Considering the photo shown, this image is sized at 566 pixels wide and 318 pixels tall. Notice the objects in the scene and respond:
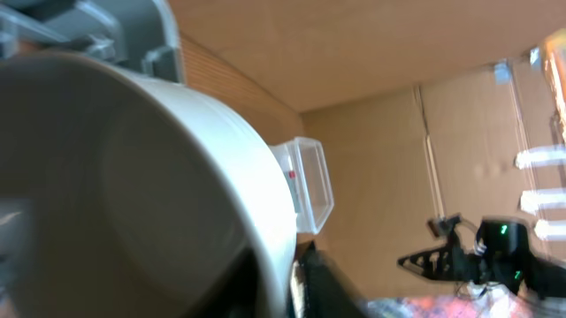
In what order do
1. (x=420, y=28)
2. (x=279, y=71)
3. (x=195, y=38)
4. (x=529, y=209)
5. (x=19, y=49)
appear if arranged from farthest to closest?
(x=529, y=209), (x=279, y=71), (x=420, y=28), (x=195, y=38), (x=19, y=49)

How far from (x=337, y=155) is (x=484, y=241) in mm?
689

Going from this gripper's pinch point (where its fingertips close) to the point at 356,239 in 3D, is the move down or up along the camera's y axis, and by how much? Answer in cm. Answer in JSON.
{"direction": "down", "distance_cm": 29.3}

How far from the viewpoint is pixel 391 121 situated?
1141mm

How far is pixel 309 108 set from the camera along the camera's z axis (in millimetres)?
1115

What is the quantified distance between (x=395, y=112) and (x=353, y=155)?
23.5 cm

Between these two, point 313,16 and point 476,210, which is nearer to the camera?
point 313,16

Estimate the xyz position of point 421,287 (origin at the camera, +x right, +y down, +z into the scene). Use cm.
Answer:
(53.1, 49.4, 110.0)

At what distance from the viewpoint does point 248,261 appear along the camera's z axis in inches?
3.05

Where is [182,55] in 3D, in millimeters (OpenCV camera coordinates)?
(-144, -149, 408)

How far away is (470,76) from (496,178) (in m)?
0.39

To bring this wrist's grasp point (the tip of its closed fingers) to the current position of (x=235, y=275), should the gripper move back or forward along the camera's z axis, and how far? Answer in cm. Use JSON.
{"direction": "back", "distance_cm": 2.3}

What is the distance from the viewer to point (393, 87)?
1.04 m

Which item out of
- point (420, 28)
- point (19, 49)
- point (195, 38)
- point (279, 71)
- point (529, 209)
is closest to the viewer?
point (19, 49)

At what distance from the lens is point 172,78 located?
8.19 inches

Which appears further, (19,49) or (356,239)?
(356,239)

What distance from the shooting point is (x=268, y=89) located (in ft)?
2.57

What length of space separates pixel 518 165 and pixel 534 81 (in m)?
0.30

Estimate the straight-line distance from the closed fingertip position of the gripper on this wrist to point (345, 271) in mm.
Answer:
1193

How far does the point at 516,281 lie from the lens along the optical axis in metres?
0.52

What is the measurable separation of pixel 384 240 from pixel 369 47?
0.81 m

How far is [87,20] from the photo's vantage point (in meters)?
0.20

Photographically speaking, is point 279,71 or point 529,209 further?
point 529,209

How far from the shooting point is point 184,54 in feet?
1.36

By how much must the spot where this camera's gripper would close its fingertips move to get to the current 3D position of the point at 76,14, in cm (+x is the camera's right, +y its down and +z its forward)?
(-14.0, -13.3, 9.8)

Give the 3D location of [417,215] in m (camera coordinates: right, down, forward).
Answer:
(0.522, 0.215, 1.113)

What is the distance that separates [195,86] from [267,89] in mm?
371
